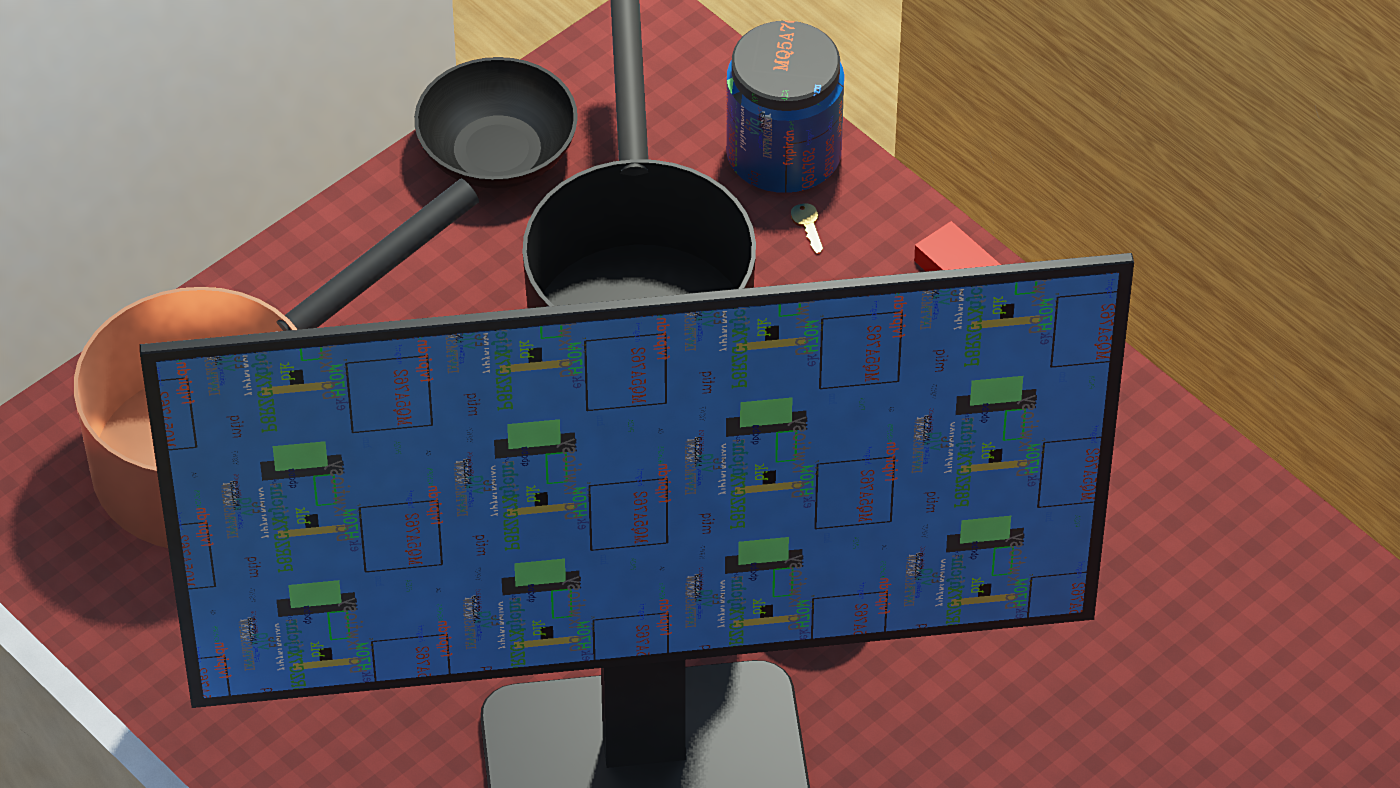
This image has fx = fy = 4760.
For the key at (x=807, y=222) versus the spot at (x=543, y=614), closer to the camera is the spot at (x=543, y=614).
Along the camera's viewing axis, the bowl at (x=496, y=121) is twelve feet out.
The segment joining the spot at (x=1253, y=116) and the spot at (x=1167, y=597) has a length of two feet.
Measured from the camera, the jar at (x=784, y=107) is twelve feet away.
In this image, the depth of the spot at (x=382, y=544) is roughly ten feet.
